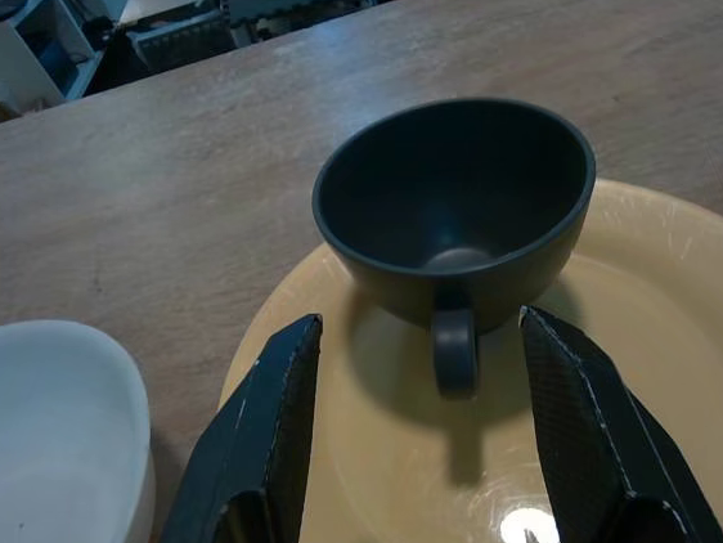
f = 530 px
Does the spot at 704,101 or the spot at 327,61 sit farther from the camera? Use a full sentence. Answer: In terms of distance to the camera, between the spot at 704,101 and the spot at 327,61 the larger belongs to the spot at 327,61.
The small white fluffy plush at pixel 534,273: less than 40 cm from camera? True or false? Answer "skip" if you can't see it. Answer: skip
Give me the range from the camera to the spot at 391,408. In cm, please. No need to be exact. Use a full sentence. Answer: Seen from the camera, the spot at 391,408 lies at a depth of 20 cm.
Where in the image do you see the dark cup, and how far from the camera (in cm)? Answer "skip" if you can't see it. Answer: 454,206, 24 cm
